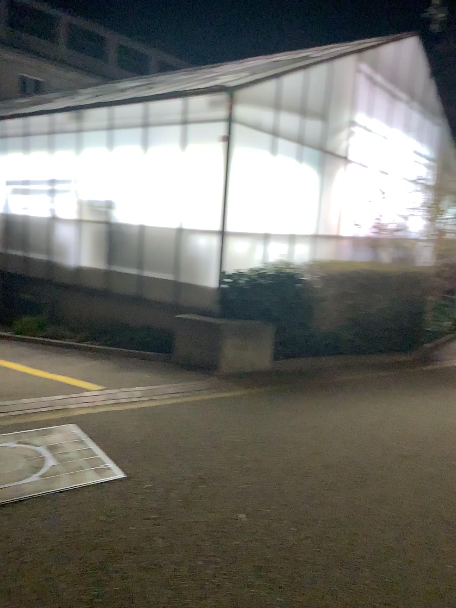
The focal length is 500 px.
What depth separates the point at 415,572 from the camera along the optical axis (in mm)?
2740

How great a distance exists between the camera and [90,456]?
3.76 m

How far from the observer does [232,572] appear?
8.55 ft

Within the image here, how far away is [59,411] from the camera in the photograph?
4.45 m

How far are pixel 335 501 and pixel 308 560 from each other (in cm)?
74

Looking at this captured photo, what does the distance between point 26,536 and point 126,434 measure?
1.50m

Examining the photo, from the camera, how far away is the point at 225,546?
2.83 m

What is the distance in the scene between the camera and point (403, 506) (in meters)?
3.45

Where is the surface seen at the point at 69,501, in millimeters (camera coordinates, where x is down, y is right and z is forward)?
(1274, -989, 3150)

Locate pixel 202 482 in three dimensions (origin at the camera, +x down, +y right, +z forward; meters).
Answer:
(1.31, -0.18, 3.57)

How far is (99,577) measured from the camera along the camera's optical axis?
2.49 m

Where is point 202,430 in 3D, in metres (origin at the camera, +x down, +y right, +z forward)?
(1.19, -0.23, 4.53)

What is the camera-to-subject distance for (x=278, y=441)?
4.41 meters

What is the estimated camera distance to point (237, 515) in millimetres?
3164
